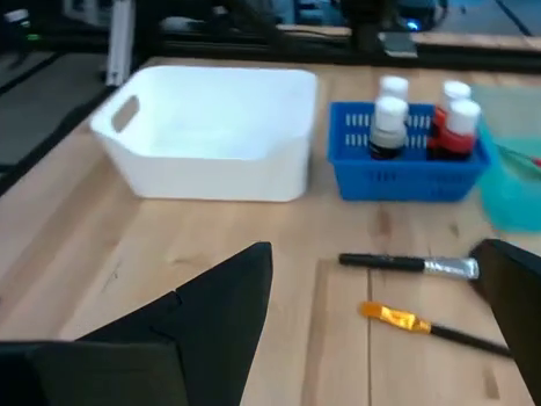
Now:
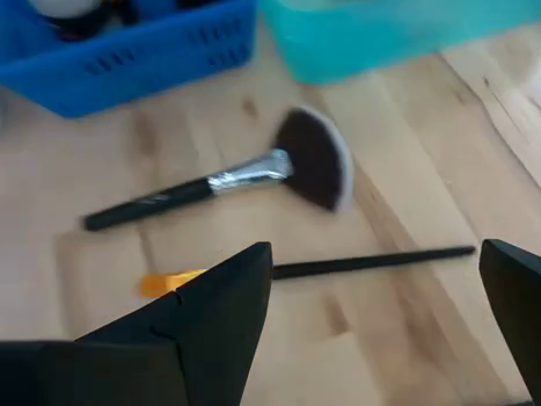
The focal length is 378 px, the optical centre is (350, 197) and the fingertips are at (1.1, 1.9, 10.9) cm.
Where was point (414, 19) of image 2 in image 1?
out of view
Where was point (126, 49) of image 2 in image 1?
[395, 171]
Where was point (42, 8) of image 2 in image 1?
[374, 139]
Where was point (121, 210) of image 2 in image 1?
[364, 257]
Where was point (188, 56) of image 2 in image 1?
[423, 186]
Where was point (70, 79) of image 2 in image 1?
[362, 177]
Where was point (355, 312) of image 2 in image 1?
[504, 387]
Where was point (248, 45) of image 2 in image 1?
[465, 192]
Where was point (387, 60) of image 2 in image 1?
out of view
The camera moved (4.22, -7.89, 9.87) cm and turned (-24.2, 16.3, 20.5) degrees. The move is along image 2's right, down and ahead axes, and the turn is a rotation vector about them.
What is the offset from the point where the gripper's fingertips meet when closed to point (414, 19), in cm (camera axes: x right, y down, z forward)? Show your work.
Same point in image 1: out of view, so can't triangulate
Depth by eye ≈ 23.2 cm
Right of the camera = (x - centre x) · depth / focal length = (414 - 350) · 23.2 / 378 = 3.9 cm
Down from the camera = (y - centre y) · depth / focal length = (19 - 197) · 23.2 / 378 = -10.9 cm
From the fingertips = (right, down, depth) - fingertips = (3.9, -10.9, 23.2) - (1.1, 1.9, 10.9) = (2.8, -12.8, 12.3) cm
If I closed now, would that point be between the fingertips? no
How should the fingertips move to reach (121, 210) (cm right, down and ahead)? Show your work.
Same point in image 1: (364, 257)
Lens distortion: small
With the camera's turn undone = (364, 257) rotated by (24.2, -16.3, -20.5) degrees = (246, 107)
Shift in x = 246 - 121 = 125 px
Pixels from centre = 246 - 350 = -104 px
Depth = (focal length · move right - pixels from centre · move ahead) / shift = (378 · 4.22 - (-104) · 9.87) / 125 = (1595.16 - (-1026.48)) / 125 = 2621.64 / 125 = 21.0 cm
Right of the camera ≈ -12.9 cm
Down from the camera ≈ 0.7 cm
From the fingertips = (right, down, depth) - fingertips = (-12.9, 0.7, 21.0) - (1.1, 1.9, 10.9) = (-14.0, -1.2, 10.1) cm
If I closed now, would that point be between the fingertips? no
